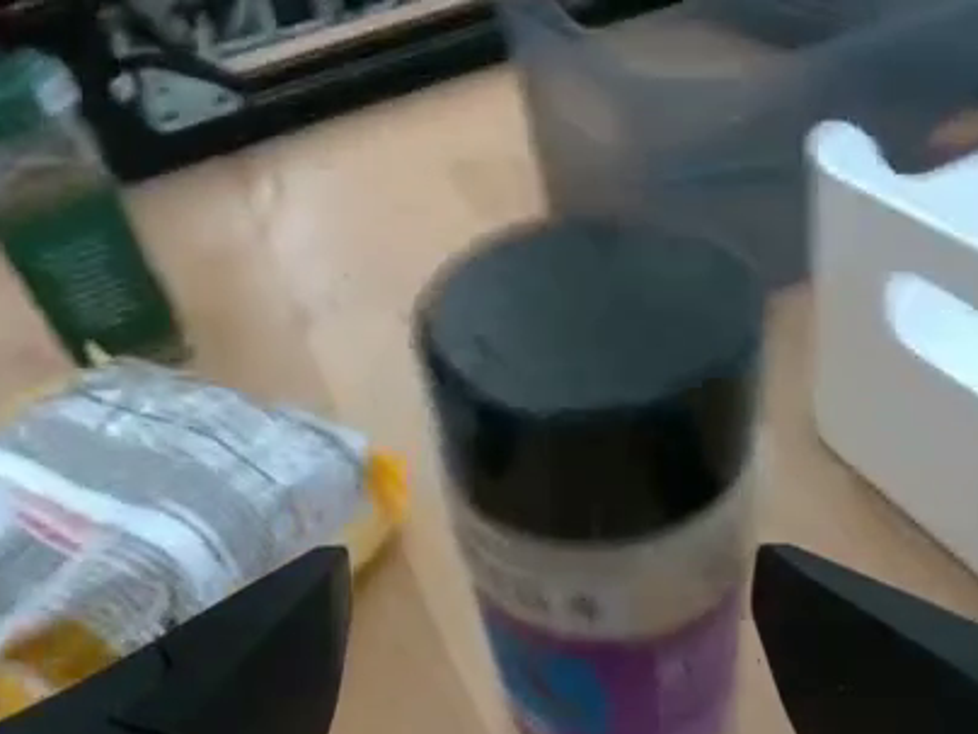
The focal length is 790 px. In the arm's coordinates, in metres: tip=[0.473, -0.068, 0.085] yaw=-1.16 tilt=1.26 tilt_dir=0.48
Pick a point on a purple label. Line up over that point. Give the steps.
Purple label: at (620, 696)
Going straight down, the gripper lands at: (549, 575)
Gap right in the image: about 0.007 m
Gap up in the image: about -0.003 m
Image right, in the arm's axes = (cos(yaw), sin(yaw)) = (cos(-1.16), sin(-1.16)) = (0.399, -0.917)
Image up, in the arm's axes = (-sin(yaw), cos(yaw)) = (0.917, 0.399)
Move = gap right * image right + gap up * image up = 0.007 * (0.399, -0.917) + (-0.003) * (0.917, 0.399) = (0.000, -0.008) m
New position = tip + move = (0.473, -0.068) + (0.000, -0.008) = (0.473, -0.076) m
Distance to move = sqrt(0.000^2 + (-0.008)^2) = 0.008 m
Already lined up (within 0.02 m)? 0.008 < 0.02, so yes
